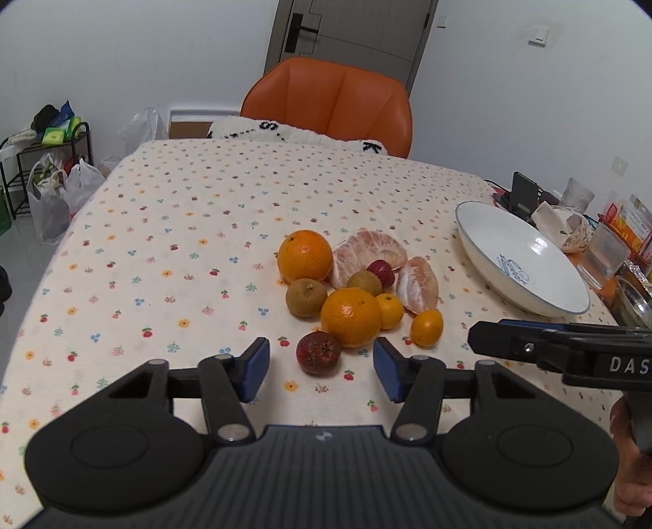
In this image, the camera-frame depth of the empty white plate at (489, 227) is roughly 36.9 centimeters.
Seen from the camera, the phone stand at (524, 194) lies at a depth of 49.0 centimeters.
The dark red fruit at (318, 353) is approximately 2.6 centimeters in width.
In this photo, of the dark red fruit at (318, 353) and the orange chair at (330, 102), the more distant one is the orange chair.
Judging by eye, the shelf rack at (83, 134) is 113.8 centimeters from the camera.
